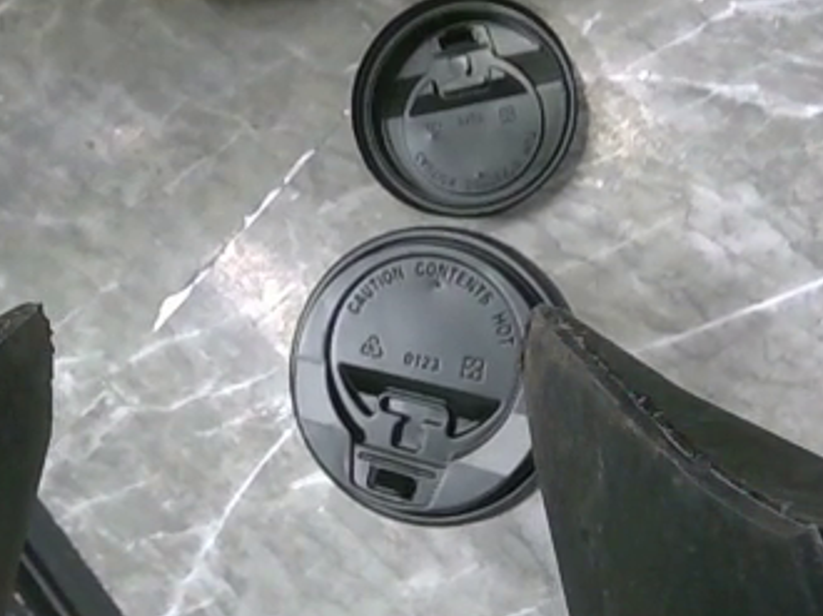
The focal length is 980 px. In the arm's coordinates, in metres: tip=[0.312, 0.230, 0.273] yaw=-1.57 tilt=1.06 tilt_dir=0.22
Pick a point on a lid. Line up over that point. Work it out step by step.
Lid: pixel (412, 327)
Spot straight below the gripper: (496, 335)
Error right in the image ≈ -0.025 m
Error up in the image ≈ 0.002 m
Image right, in the arm's axes = (cos(yaw), sin(yaw)) = (cos(-1.57), sin(-1.57)) = (0.001, -1.000)
Image up, in the arm's axes = (-sin(yaw), cos(yaw)) = (1.000, 0.001)
Move = error right × image right + error up × image up = -0.025 × (0.001, -1.000) + 0.002 × (1.000, 0.001) = (0.002, 0.025) m
Target = tip + move = (0.312, 0.230) + (0.002, 0.025) = (0.314, 0.255) m
Distance to move = √(0.002² + 0.025²) = 0.025 m
Lined up before the move (within 0.02 m)? 0.025 ≥ 0.02, so no
